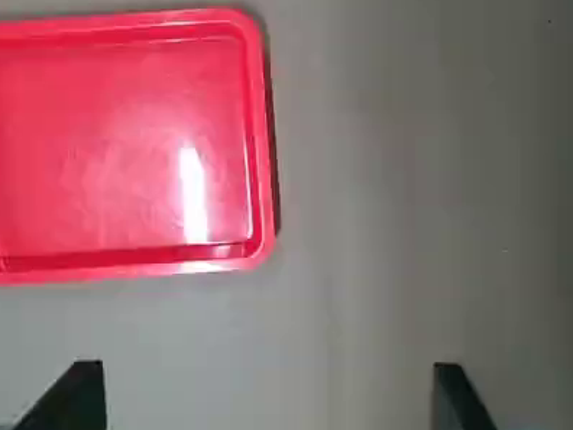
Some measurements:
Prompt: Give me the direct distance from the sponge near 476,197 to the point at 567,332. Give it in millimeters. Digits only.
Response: No sponge visible.

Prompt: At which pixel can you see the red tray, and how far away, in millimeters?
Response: 104,142, 581 mm

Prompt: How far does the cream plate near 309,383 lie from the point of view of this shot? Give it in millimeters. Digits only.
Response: Not in this picture.

